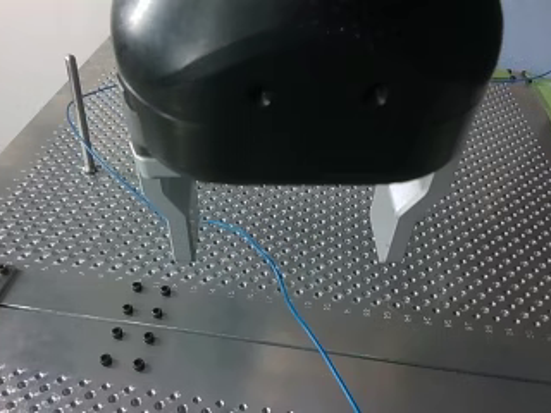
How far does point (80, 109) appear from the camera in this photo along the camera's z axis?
63.0cm

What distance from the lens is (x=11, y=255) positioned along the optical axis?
55.5 centimetres

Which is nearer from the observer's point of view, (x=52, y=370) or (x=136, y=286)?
(x=52, y=370)

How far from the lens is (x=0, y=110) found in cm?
176.3

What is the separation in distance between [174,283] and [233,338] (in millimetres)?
94

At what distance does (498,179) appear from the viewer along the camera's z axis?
2.440 feet

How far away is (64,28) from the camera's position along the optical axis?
156.1cm

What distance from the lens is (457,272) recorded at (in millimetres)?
592

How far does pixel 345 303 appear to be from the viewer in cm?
54.1

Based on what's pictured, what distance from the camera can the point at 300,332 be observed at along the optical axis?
50.6 cm

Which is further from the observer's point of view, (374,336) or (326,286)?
(326,286)

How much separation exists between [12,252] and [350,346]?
372mm

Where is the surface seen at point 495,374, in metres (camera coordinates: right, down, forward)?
(0.201, 0.155, 0.489)

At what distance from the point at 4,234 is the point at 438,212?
1.710 feet

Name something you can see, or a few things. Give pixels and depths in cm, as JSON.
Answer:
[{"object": "slim upright steel post", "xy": [78, 110], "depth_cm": 63.1}, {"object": "perforated metal table", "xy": [498, 198], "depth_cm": 70.9}]

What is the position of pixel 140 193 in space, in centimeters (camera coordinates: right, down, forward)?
(-17.2, -1.6, 65.7)

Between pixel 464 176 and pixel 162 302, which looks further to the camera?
pixel 464 176

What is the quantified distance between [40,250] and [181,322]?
0.190 metres
